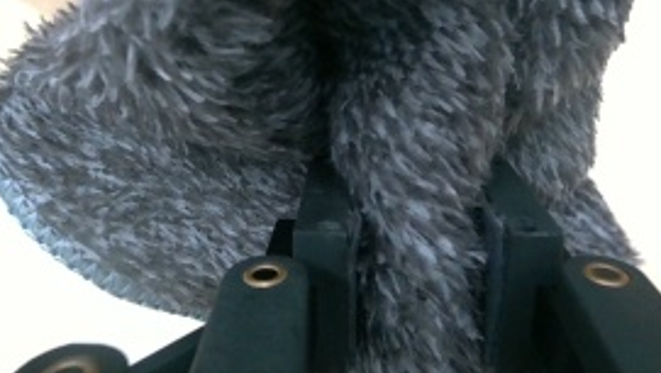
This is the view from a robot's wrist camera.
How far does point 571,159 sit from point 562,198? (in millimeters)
7 millimeters

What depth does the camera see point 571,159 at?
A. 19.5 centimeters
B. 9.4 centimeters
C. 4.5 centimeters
B.

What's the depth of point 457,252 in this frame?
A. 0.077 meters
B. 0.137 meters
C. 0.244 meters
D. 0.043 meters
A.

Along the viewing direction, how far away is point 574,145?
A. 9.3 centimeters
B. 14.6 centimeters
A.

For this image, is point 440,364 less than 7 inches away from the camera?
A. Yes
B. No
A.

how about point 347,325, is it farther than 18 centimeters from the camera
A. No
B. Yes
A.

